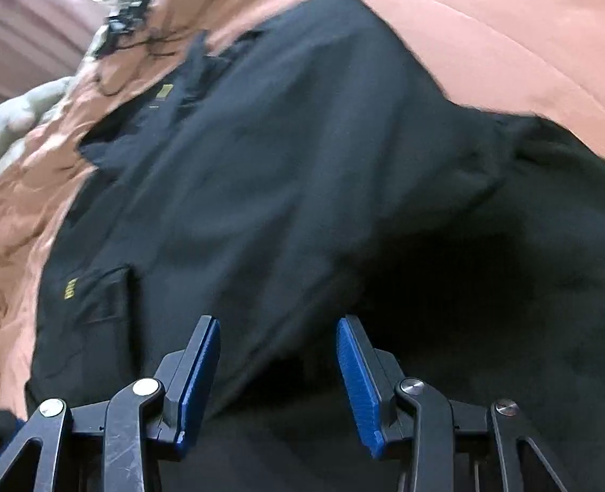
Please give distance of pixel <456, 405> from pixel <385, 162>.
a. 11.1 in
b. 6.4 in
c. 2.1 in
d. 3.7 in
d.
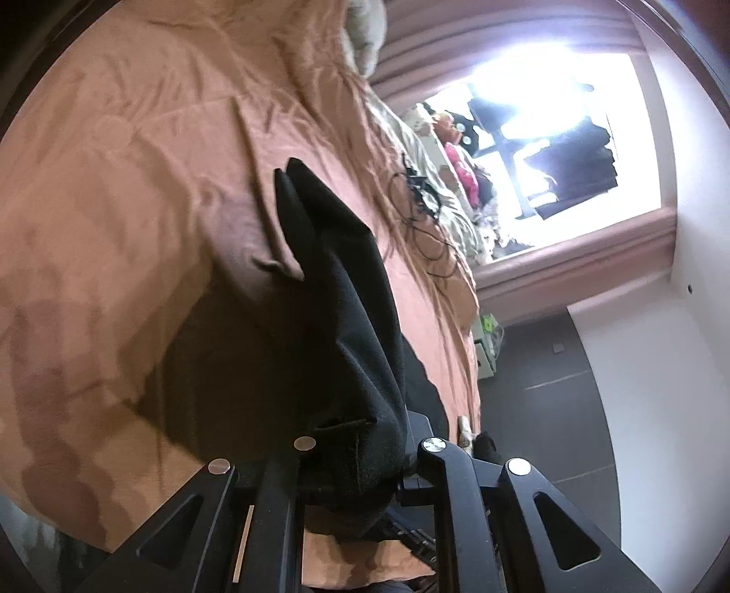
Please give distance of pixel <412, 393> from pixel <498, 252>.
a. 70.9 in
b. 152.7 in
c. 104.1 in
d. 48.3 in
a.
